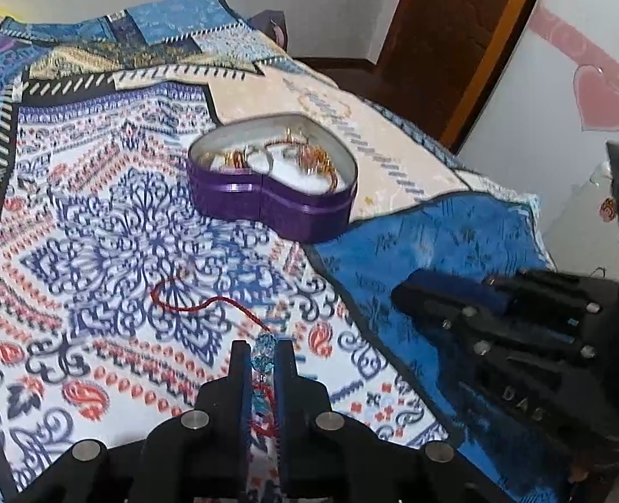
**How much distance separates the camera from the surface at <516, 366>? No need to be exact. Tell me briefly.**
I'd estimate 11 cm.

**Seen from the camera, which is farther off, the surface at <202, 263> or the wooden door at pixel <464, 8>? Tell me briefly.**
The wooden door at pixel <464, 8> is further.

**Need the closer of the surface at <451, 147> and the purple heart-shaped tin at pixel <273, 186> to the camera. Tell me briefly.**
The purple heart-shaped tin at pixel <273, 186> is in front.

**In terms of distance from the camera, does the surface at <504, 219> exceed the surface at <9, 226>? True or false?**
true

